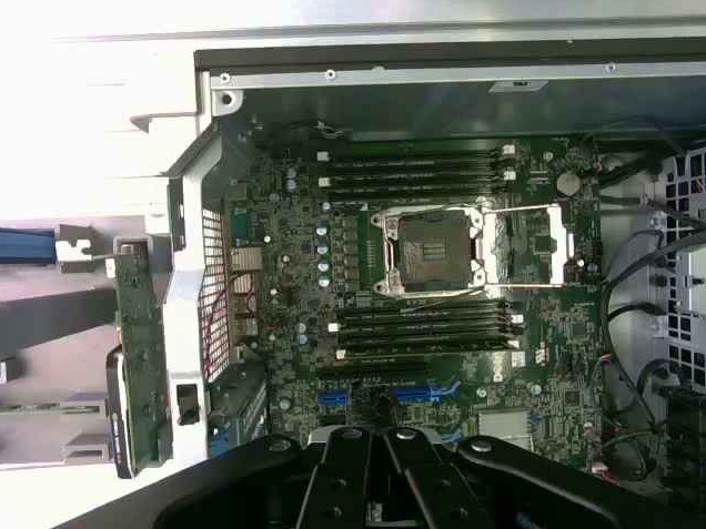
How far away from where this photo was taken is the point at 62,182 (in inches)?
14.44

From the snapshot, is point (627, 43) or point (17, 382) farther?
point (17, 382)

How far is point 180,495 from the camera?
80 millimetres

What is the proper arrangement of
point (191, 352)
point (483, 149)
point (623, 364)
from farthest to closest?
point (623, 364) → point (483, 149) → point (191, 352)

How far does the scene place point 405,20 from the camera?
37.0 cm

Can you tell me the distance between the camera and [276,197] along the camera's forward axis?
0.35 m

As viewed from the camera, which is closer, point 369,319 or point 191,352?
point 191,352

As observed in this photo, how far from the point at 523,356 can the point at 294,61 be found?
0.29m

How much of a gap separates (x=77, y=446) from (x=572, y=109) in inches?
17.50

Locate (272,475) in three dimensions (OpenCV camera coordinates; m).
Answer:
(-0.017, 0.045, 0.093)

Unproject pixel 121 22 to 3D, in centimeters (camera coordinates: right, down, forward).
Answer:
(-19.5, -20.4, 36.6)

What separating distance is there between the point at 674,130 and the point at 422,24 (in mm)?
224

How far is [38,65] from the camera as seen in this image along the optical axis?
14.37 inches

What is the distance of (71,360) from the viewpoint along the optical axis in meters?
0.36

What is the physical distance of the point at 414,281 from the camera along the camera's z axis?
35.8 cm

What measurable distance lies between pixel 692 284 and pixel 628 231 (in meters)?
0.10

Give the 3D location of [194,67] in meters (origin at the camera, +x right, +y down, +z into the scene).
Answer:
(-0.073, -0.092, 0.202)

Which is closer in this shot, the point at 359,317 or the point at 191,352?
the point at 191,352

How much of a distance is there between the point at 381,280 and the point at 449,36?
217 millimetres

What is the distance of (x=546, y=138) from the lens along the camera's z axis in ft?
1.19

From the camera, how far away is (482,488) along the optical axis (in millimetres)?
96

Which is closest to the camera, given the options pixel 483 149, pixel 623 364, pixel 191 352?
pixel 191 352

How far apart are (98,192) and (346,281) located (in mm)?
224
